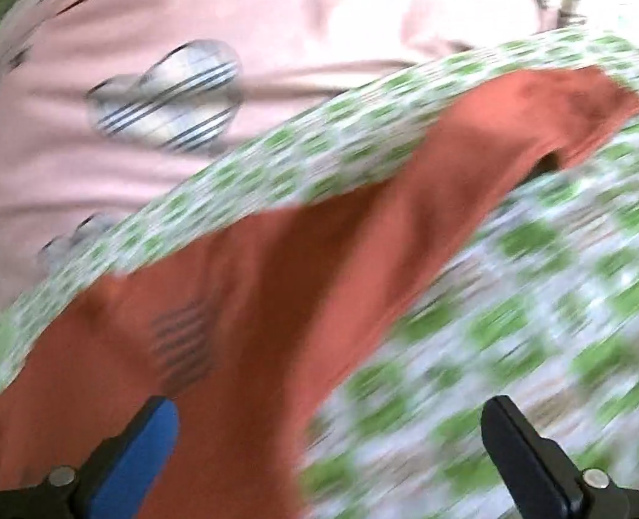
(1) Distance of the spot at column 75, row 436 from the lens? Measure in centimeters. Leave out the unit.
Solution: 27.9
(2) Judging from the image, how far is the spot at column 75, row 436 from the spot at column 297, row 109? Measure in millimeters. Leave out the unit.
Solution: 453
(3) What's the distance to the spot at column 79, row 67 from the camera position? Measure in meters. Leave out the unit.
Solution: 0.399
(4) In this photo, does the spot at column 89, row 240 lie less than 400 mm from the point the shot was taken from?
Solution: no
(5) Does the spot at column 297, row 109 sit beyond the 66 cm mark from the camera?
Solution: no
